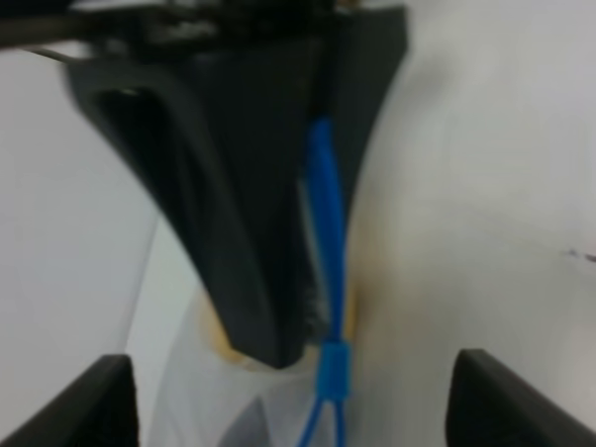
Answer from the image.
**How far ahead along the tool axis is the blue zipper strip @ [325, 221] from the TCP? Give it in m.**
0.014

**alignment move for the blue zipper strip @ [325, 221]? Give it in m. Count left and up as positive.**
[-0.006, +0.032]

